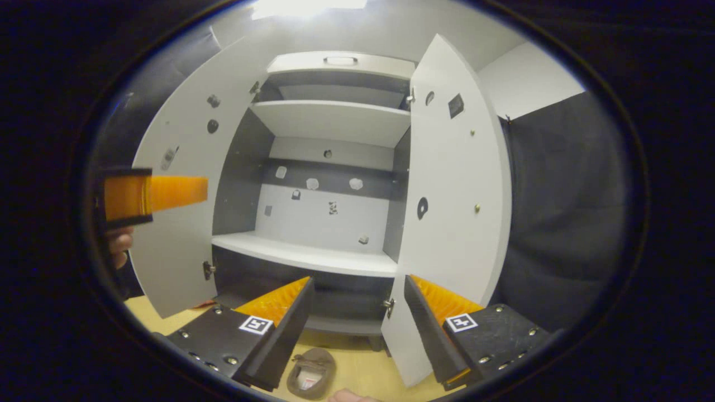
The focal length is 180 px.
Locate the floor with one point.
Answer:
(357,371)

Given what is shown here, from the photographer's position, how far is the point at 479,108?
5.39 inches

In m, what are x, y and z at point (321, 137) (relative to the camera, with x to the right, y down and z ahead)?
(-0.146, -0.303, 0.638)

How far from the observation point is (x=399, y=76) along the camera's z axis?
15.66 inches

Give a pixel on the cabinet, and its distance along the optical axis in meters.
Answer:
(335, 123), 0.515 meters

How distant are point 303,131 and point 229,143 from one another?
0.303 metres

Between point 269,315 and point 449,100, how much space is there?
34.3 cm

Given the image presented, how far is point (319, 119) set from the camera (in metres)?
0.496

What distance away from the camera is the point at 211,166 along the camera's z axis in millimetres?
303

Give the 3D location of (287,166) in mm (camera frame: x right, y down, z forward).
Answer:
(-279, -176, 646)

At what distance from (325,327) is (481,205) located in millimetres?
457

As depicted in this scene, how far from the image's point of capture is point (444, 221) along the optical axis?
209 mm

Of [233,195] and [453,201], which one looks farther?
[233,195]

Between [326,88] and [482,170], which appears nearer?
[482,170]

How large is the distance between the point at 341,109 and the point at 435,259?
1.538 feet

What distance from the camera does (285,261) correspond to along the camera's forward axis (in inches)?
14.05

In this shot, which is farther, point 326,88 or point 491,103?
point 326,88

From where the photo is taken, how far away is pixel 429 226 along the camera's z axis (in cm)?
25.0

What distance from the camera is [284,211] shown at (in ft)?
2.088
